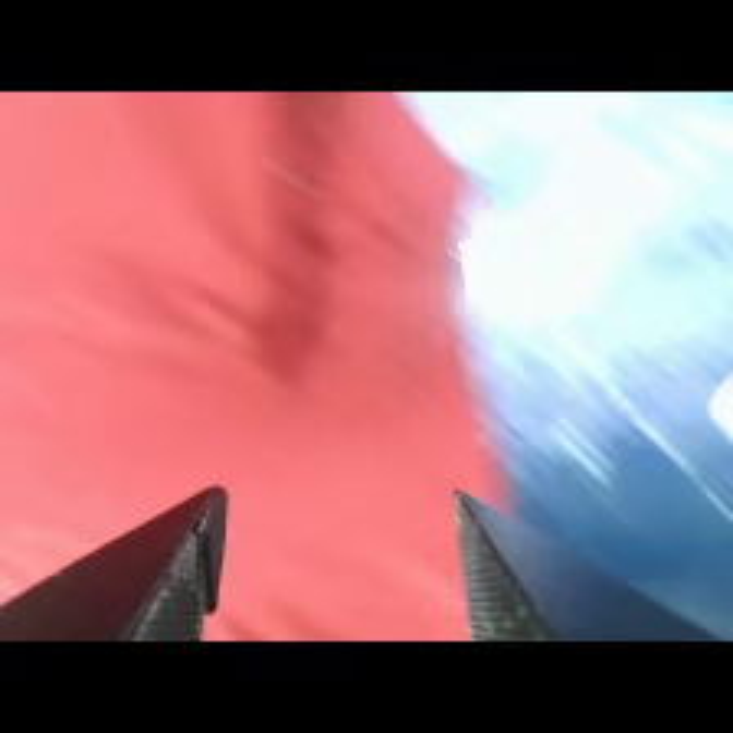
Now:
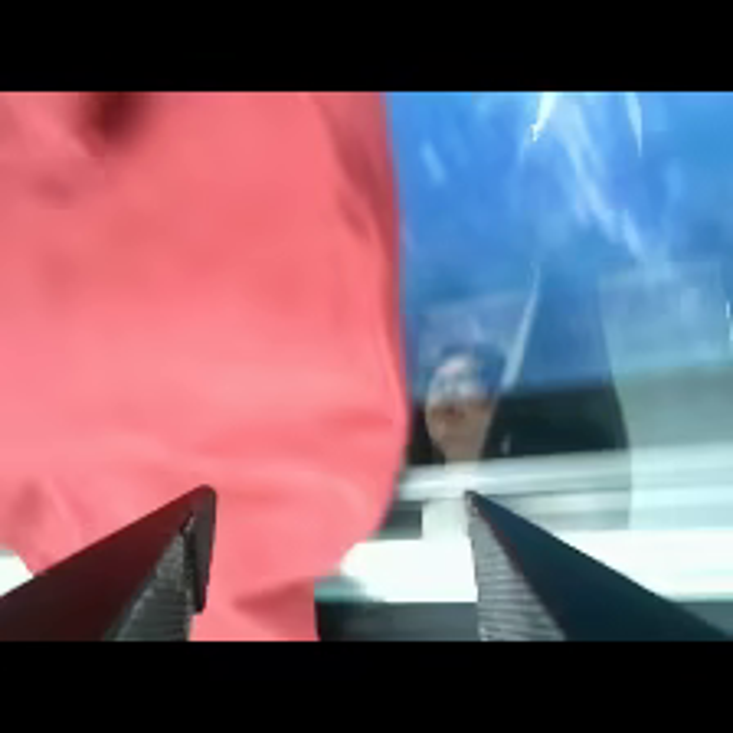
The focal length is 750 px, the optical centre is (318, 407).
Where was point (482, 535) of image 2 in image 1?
on the gripper
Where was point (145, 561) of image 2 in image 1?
on the gripper
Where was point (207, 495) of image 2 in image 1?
on the gripper
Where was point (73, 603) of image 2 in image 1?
on the gripper
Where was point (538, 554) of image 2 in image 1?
on the gripper
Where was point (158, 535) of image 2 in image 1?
on the gripper
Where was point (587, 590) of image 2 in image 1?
on the gripper
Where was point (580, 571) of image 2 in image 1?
on the gripper
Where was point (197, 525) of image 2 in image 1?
on the gripper
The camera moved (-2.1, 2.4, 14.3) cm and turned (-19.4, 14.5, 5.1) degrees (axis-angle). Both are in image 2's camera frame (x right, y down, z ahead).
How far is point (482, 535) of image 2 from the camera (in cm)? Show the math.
Match in image 1: it moves with the camera, so can't triangulate
Estimated depth ≈ 15.2 cm
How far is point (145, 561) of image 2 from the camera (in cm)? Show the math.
Match in image 1: it moves with the camera, so can't triangulate
Estimated depth ≈ 12.2 cm
